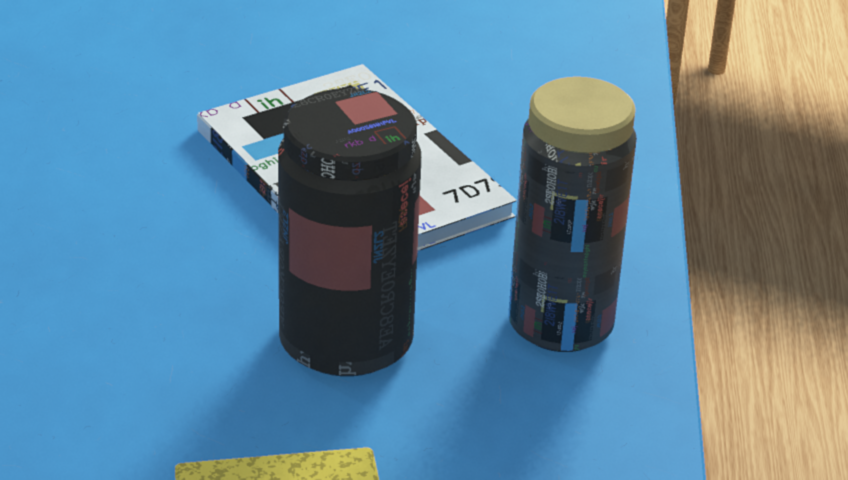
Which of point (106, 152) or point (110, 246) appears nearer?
point (110, 246)

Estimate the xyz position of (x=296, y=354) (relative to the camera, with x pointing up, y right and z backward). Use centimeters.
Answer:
(-6.3, -7.1, -111.9)

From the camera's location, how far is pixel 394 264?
1080 millimetres

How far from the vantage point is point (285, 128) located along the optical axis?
105.5 centimetres

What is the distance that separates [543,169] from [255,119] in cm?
29.1

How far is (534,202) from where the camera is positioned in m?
1.090

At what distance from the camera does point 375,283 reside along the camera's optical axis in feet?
3.542

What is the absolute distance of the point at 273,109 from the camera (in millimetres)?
1315

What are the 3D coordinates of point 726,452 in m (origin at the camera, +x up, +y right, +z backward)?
(-0.259, 0.368, -2.457)

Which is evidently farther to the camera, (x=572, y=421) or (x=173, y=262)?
(x=173, y=262)

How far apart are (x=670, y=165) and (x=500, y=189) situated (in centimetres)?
12.4

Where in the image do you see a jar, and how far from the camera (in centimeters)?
(348, 231), 105.5 centimeters

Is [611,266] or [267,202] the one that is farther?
[267,202]

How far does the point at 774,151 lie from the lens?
2999mm

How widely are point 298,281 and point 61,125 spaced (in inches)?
11.76

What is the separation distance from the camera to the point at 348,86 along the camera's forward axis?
134.1 centimetres

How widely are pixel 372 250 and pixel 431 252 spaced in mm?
155

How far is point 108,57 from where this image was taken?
138.4 cm
